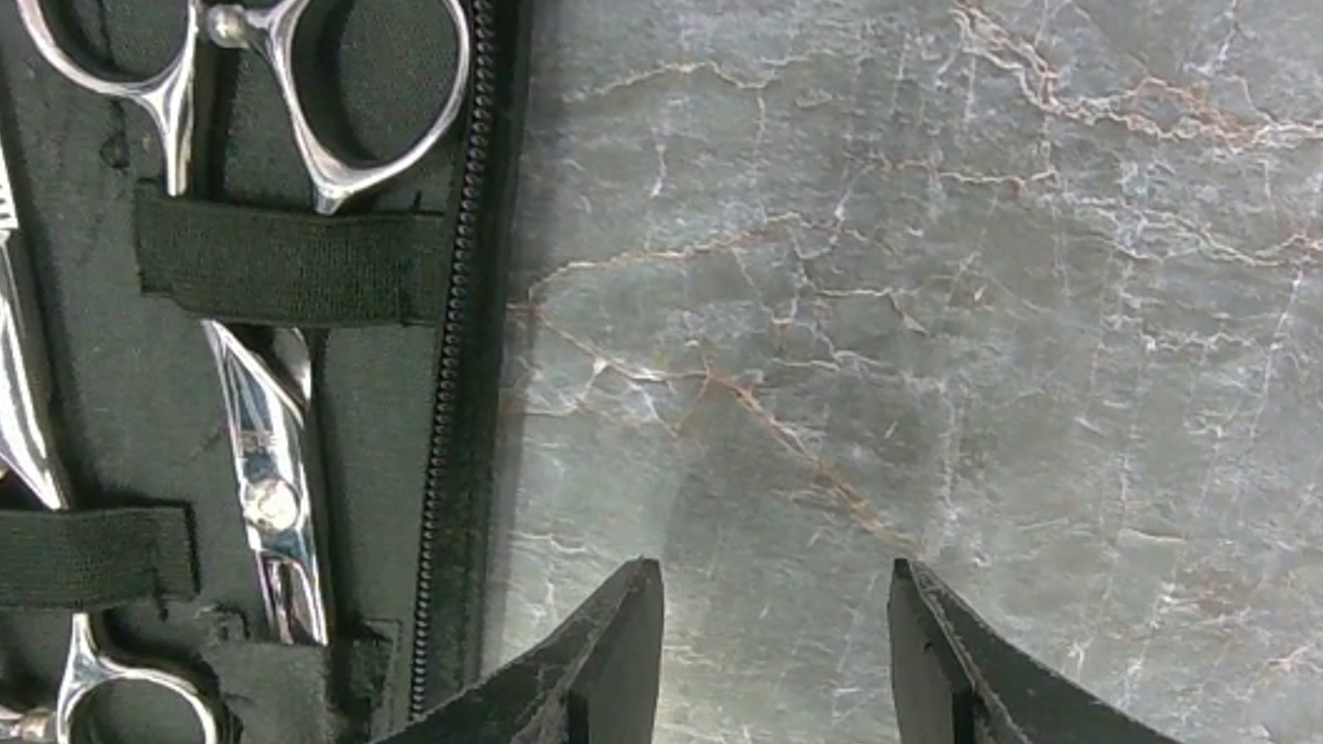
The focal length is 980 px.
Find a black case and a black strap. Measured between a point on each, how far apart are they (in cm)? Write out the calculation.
Black case: at (407, 384), depth: about 14.7 cm
Black strap: at (229, 261), depth: about 13.2 cm
Gap in the image plane: about 2.4 cm
Depth gap = 14.7 - 13.2 = 1.5 cm
Distance = sqrt(gap in the image plane^2 + depth gap^2) = sqrt(2.4^2 + 1.5^2) = 2.8 cm
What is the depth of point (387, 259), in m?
0.135
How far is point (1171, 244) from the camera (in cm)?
15.8
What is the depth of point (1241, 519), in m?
0.176
